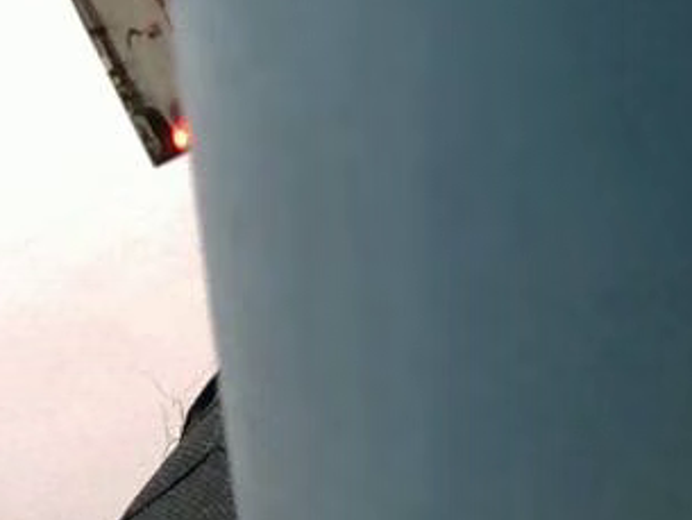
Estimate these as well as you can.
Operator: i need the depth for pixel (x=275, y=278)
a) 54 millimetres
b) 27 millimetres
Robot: a) 54 millimetres
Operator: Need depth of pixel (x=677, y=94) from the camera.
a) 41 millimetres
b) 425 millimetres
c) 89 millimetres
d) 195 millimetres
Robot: a) 41 millimetres
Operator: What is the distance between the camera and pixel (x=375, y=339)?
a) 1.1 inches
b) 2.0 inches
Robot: b) 2.0 inches
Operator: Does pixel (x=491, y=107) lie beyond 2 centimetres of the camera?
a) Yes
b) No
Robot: a) Yes
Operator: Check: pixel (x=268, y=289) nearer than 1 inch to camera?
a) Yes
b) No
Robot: b) No
